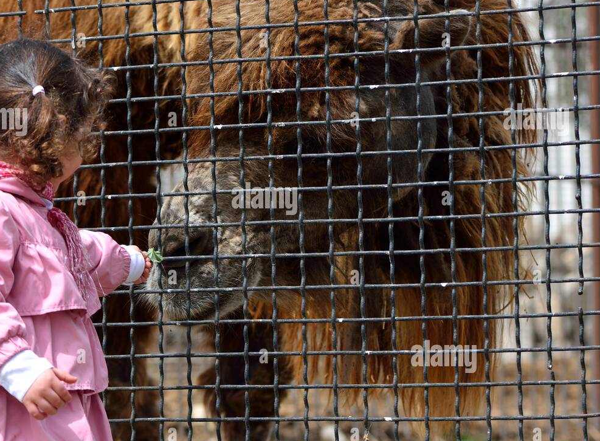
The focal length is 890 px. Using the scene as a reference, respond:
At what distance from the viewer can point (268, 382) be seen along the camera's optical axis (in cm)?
482

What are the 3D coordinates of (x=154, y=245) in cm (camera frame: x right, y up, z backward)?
(-54, -9, -328)

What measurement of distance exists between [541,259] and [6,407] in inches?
304

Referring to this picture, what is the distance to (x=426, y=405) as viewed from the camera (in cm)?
314

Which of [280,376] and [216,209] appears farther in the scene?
[280,376]

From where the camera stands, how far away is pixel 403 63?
3365 mm

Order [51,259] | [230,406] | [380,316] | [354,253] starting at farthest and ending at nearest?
[230,406] → [380,316] → [354,253] → [51,259]

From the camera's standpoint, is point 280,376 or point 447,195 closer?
point 447,195

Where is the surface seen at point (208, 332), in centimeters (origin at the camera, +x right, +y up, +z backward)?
(-46, -57, -448)

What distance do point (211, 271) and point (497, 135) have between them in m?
1.38

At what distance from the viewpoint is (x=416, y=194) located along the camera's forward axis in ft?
11.9

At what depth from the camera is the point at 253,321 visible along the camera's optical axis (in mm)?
3165

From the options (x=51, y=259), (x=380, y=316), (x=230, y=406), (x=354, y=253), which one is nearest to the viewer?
(x=51, y=259)

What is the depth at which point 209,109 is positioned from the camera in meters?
3.32

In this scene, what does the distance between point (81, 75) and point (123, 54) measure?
1.60m

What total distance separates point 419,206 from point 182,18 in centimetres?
112

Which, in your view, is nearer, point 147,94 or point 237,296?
point 237,296

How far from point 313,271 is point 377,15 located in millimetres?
1002

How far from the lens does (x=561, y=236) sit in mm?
8029

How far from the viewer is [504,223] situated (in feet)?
13.1

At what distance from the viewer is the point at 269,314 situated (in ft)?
14.8

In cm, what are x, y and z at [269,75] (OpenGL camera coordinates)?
(-11, 52, -315)

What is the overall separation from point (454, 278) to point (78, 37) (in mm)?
1608
